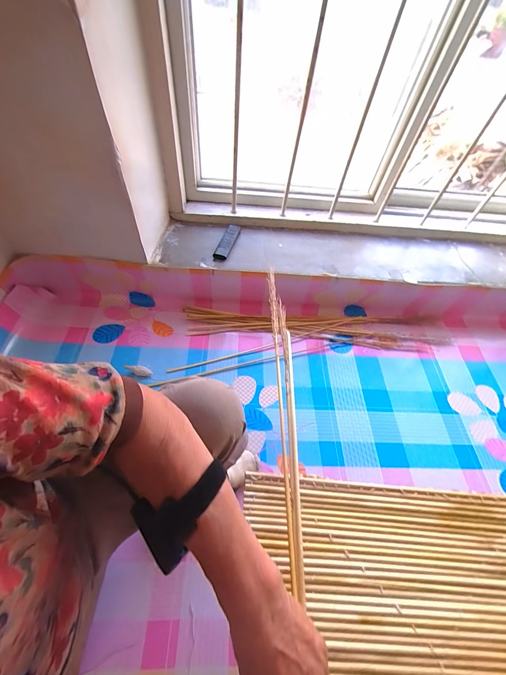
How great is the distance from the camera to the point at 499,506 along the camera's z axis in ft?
1.345

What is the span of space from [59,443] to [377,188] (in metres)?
1.064

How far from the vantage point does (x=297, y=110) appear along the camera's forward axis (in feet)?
2.465

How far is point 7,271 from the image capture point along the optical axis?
77.2 centimetres

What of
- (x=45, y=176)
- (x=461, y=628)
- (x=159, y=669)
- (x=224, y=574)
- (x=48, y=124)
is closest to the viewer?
(x=224, y=574)

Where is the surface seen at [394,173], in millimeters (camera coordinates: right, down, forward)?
(429, -498, 843)

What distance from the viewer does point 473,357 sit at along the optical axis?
2.876 feet

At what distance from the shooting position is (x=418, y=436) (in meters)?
0.735

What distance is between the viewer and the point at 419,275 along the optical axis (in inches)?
33.80

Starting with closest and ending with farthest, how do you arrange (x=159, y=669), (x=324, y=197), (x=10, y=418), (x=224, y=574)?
(x=10, y=418) < (x=224, y=574) < (x=159, y=669) < (x=324, y=197)

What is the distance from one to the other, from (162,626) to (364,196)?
1223 mm

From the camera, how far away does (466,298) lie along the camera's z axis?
90.0cm

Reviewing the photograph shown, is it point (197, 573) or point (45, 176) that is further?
point (45, 176)

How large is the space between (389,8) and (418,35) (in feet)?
0.385

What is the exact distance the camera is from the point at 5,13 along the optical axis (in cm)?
39.6

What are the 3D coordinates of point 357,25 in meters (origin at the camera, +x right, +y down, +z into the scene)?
(0.207, -0.617, 0.550)

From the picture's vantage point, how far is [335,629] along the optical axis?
333 millimetres

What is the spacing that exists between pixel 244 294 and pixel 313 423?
1.464ft

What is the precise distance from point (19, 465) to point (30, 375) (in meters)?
0.057

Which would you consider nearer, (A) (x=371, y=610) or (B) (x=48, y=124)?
(A) (x=371, y=610)

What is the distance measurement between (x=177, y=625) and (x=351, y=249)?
1.018 m

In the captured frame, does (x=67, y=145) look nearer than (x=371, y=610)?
No

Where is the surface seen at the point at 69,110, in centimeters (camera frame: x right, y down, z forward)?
(-36.1, -44.6, 54.6)
